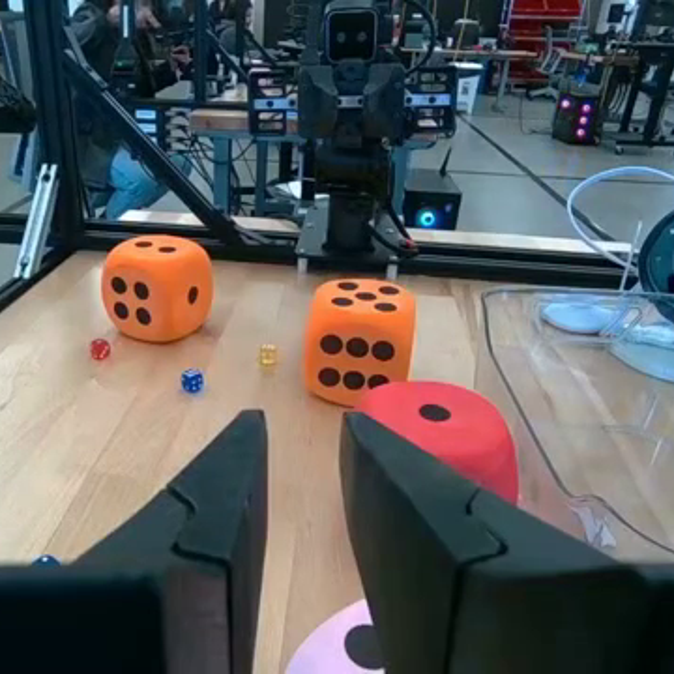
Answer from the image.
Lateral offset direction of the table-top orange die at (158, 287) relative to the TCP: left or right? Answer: left
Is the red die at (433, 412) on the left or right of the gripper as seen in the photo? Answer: right
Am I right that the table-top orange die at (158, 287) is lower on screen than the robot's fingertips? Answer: no
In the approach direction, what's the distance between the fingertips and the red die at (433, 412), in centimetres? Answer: 19.9 centimetres
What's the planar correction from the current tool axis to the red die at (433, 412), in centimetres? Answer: right by 8.7 centimetres, down by 10.1 centimetres
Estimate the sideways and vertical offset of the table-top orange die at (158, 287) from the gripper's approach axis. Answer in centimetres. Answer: left by 9.4 centimetres, down by 9.3 centimetres
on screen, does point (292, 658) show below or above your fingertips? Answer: below
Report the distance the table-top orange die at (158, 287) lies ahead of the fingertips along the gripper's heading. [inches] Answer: 16.4 inches
